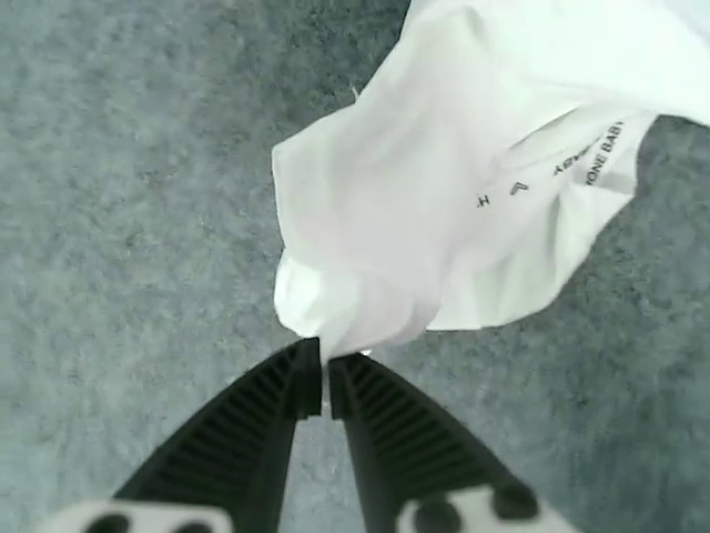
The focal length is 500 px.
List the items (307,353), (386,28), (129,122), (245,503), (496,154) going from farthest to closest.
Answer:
(129,122) → (386,28) → (496,154) → (307,353) → (245,503)

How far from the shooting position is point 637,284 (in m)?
0.19

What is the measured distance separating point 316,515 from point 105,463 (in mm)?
103

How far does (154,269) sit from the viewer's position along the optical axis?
0.22 m

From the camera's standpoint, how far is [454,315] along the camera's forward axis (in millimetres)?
178

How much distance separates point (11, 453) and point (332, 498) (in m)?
0.16

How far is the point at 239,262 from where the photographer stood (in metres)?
0.21

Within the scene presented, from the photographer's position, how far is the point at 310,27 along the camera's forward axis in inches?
7.44

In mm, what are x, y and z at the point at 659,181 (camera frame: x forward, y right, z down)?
(180, 110, -31)

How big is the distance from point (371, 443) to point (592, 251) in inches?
5.18

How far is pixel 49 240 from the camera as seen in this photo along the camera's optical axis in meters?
0.22

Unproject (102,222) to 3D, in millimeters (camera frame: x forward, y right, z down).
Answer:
(217, -108, -19)

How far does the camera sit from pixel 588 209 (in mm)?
164

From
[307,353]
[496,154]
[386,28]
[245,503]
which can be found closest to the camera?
[245,503]

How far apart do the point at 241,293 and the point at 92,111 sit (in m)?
0.10

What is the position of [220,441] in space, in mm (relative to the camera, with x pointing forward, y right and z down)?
(93, -25, 32)

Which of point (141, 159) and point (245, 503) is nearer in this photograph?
point (245, 503)

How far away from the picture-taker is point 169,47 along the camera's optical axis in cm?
19.8

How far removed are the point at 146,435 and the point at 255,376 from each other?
0.15 meters

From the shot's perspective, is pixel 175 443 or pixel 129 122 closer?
pixel 175 443

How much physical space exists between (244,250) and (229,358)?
0.159ft

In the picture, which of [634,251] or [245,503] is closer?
[245,503]

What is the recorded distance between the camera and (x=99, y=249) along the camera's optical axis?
0.719 feet
